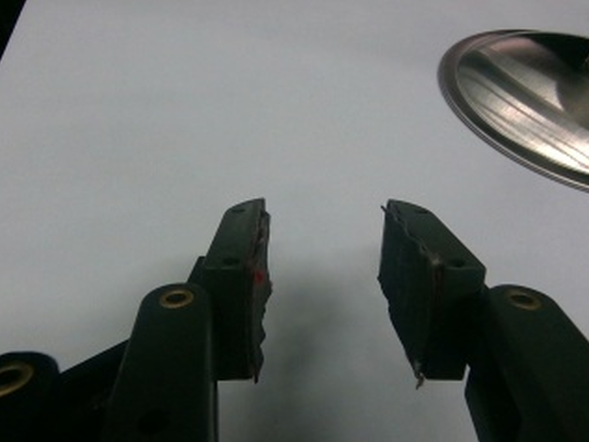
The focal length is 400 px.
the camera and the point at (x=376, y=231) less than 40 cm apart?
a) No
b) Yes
b
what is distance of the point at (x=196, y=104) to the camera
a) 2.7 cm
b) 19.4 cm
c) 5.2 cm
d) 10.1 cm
b
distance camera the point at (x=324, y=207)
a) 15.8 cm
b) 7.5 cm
a
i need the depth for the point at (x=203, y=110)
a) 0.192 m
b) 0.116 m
a
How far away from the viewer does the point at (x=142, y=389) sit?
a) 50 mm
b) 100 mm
a
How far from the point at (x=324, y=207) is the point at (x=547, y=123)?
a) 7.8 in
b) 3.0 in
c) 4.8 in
c
